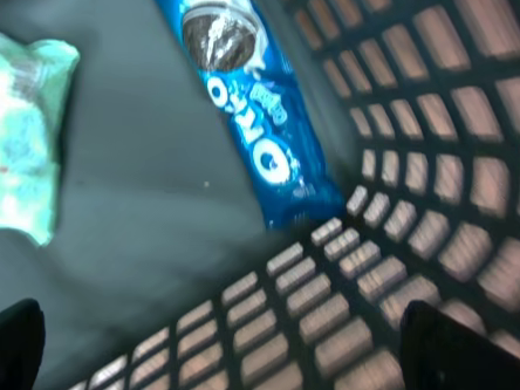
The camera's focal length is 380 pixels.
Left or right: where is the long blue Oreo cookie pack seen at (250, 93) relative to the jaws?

Right.

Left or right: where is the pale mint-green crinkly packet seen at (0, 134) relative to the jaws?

Left.

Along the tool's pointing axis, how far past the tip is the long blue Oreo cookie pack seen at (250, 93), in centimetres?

16.3 centimetres.

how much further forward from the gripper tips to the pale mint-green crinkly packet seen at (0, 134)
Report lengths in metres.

Around 0.145 metres forward.

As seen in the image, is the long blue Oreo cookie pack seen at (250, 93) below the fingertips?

No.

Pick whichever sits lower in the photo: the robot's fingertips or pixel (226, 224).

The robot's fingertips are lower in the photo.

